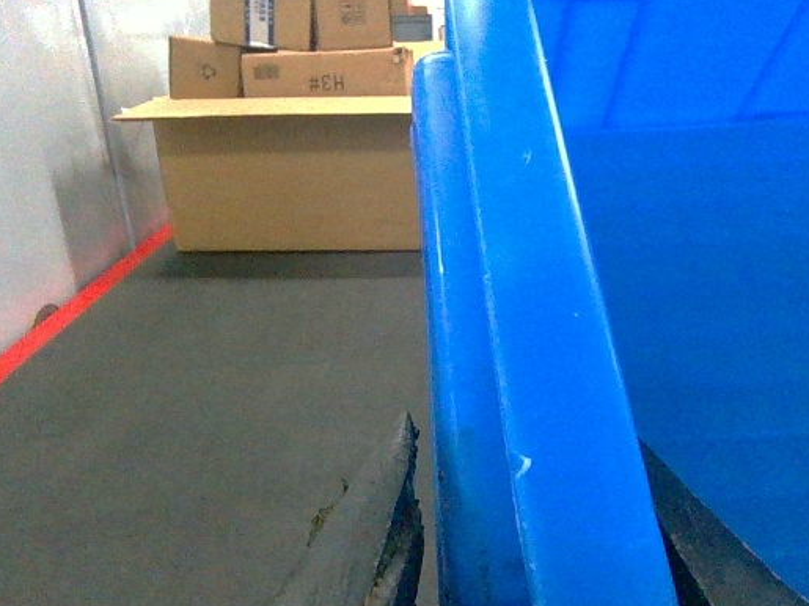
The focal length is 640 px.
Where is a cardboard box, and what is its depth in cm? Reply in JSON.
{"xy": [258, 14], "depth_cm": 98.8}
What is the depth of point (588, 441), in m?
0.073
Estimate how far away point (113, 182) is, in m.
1.081
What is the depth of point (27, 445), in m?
0.584
